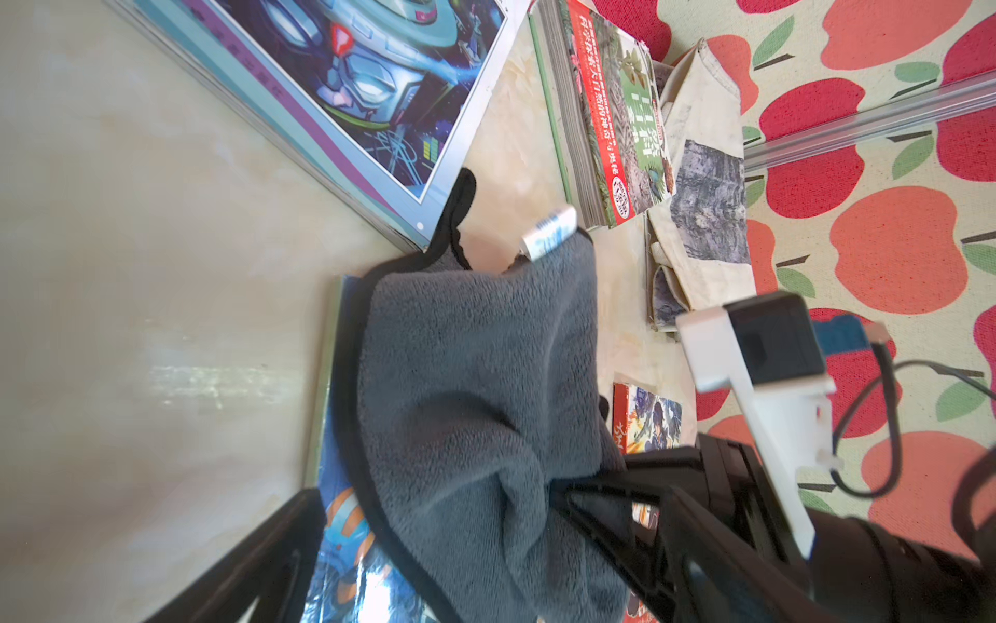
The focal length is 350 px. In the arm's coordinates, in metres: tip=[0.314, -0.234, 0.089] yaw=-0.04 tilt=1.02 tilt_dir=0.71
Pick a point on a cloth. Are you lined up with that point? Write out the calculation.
Cloth: pixel (430, 364)
Where the gripper would land if lowered vertically: (374, 463)
Gap right in the picture ≈ 0.016 m
Gap up in the picture ≈ 0.035 m
Picture right, in the arm's axes = (cos(yaw), sin(yaw)) = (cos(-0.04), sin(-0.04)) = (0.999, -0.040)
Picture up, in the arm's axes = (-sin(yaw), cos(yaw)) = (0.040, 0.999)
Move = gap right · picture right + gap up · picture up = 0.016 · (0.999, -0.040) + 0.035 · (0.040, 0.999) = (0.017, 0.034) m
Target = tip + move = (0.314, -0.234) + (0.017, 0.034) = (0.331, -0.200) m
Length of the move = √(0.017² + 0.034²) = 0.038 m
Lined up (within 0.02 m)? 0.038 ≥ 0.02, so no
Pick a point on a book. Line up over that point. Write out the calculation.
Book: pixel (596, 68)
Where the gripper would land if lowered vertically: (374, 463)
Gap right in the picture ≈ 0.191 m
Gap up in the picture ≈ 0.273 m
Picture right, in the arm's axes = (cos(yaw), sin(yaw)) = (cos(-0.04), sin(-0.04)) = (0.999, -0.040)
Picture up, in the arm's axes = (-sin(yaw), cos(yaw)) = (0.040, 0.999)
Move = gap right · picture right + gap up · picture up = 0.191 · (0.999, -0.040) + 0.273 · (0.040, 0.999) = (0.202, 0.265) m
Target = tip + move = (0.314, -0.234) + (0.202, 0.265) = (0.516, 0.031) m
Length of the move = √(0.202² + 0.265²) = 0.333 m
Lined up already (within 0.02 m)? 0.333 ≥ 0.02, so no
